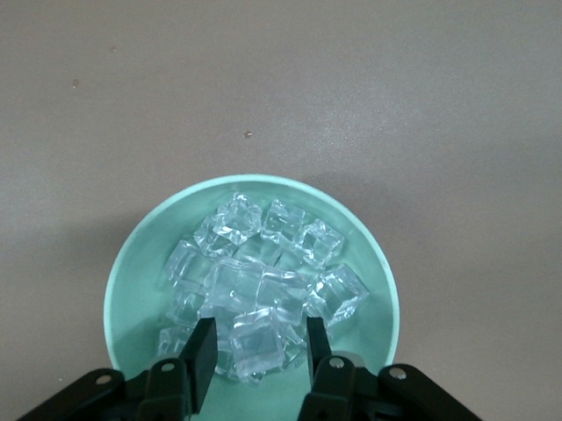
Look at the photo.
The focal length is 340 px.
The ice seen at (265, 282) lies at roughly 0.181 m from the camera.
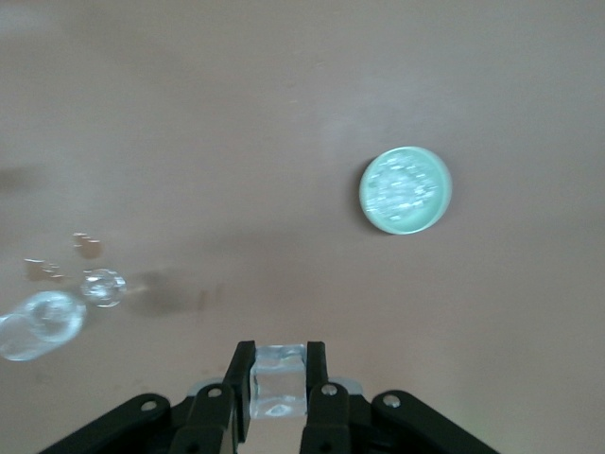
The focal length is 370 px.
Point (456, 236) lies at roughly 0.626 m from the camera.
